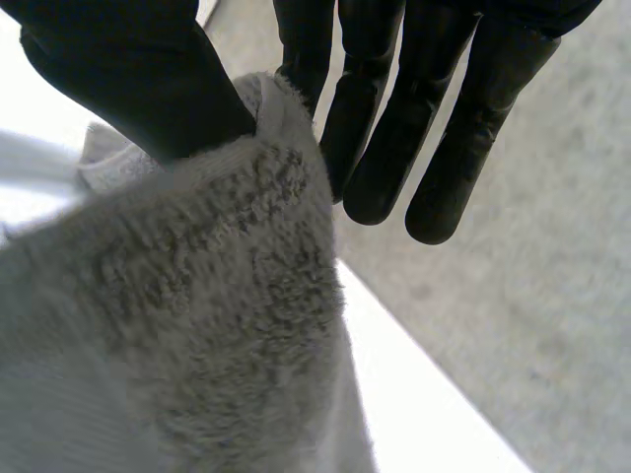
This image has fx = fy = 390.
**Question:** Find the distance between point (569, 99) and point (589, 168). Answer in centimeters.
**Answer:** 10.5 cm

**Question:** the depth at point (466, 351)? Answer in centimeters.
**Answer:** 62.8 cm

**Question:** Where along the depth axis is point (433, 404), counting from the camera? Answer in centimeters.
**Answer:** 56.0 cm

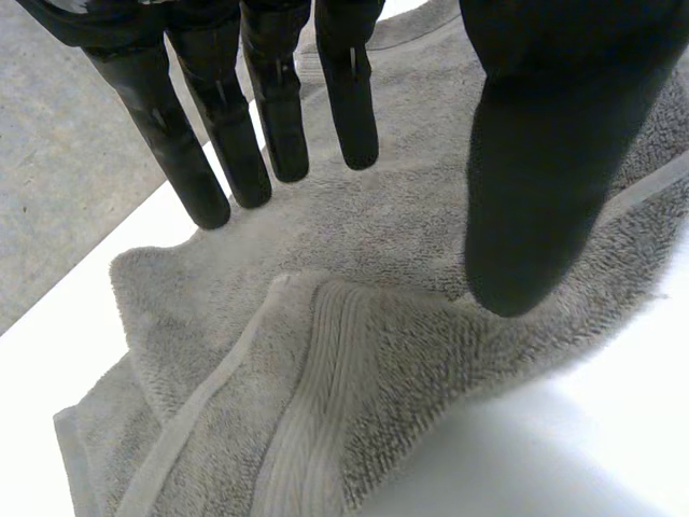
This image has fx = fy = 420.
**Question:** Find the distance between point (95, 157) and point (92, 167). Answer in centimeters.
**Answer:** 1.5 cm

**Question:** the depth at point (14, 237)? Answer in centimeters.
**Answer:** 58.1 cm

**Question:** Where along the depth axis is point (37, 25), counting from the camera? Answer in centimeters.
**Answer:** 54.7 cm

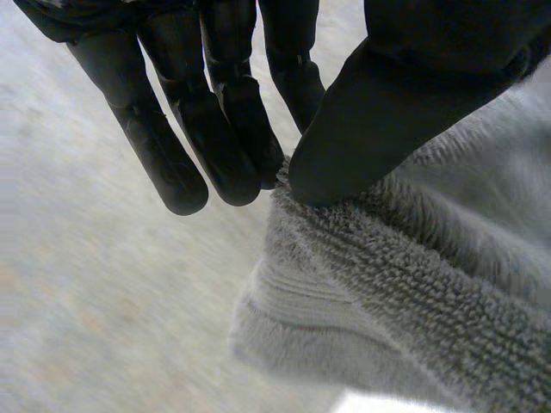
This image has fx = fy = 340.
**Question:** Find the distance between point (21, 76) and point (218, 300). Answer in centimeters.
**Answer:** 54.8 cm

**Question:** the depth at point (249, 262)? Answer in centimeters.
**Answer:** 66.1 cm

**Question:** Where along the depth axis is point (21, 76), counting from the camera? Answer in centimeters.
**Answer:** 61.2 cm

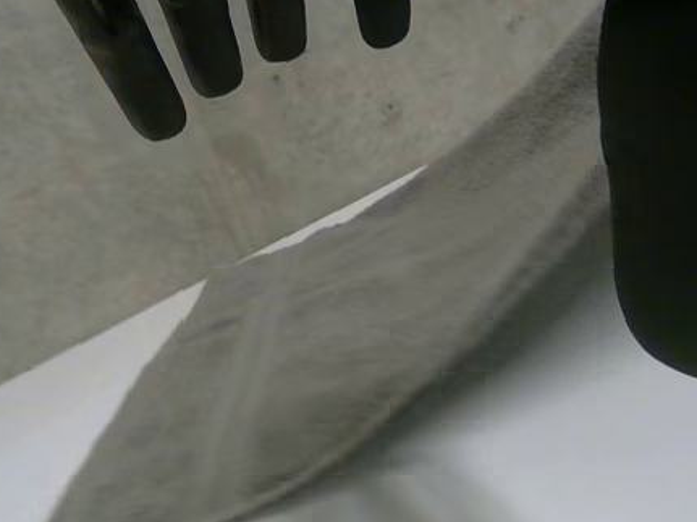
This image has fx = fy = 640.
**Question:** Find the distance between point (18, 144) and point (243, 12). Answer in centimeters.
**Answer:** 24.0 cm

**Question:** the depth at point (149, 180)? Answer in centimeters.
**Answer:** 61.4 cm

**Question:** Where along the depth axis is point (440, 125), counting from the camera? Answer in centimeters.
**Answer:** 74.0 cm

